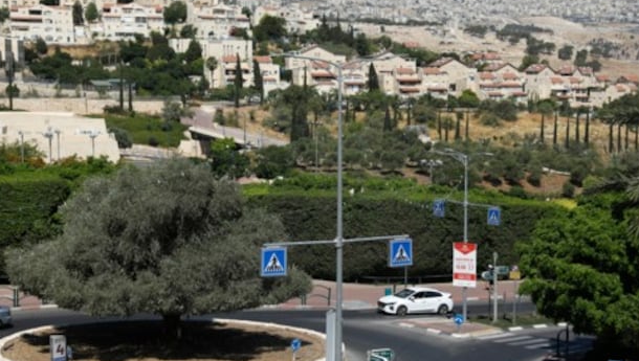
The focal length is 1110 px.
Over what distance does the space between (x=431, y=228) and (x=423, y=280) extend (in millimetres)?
2483

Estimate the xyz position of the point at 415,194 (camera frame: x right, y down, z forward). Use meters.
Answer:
(4.38, 0.62, 50.68)

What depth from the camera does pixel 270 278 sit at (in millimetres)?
29700

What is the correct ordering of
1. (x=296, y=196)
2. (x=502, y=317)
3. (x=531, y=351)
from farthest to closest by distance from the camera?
(x=296, y=196) > (x=502, y=317) > (x=531, y=351)

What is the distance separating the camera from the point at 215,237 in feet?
96.0

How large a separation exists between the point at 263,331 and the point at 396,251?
471 inches

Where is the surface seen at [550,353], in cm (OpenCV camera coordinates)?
(681, 510, 3264)

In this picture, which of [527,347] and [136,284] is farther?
[527,347]

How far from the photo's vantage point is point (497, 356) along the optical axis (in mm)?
32004

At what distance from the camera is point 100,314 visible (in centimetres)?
2806

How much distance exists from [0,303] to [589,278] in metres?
23.7

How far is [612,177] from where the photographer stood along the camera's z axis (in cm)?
2387

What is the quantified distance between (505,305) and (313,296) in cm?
740

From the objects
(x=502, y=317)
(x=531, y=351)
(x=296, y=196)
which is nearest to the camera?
(x=531, y=351)

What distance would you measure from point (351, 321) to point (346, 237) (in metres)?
11.6

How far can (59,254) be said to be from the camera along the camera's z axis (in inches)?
1134

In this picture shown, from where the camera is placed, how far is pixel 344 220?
47632mm

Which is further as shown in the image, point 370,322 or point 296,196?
point 296,196

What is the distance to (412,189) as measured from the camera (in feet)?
173

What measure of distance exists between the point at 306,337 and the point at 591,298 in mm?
9337

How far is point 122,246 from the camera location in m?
28.2

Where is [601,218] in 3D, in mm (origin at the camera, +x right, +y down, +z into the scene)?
(7013, 938, 27441)

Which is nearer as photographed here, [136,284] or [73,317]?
[136,284]
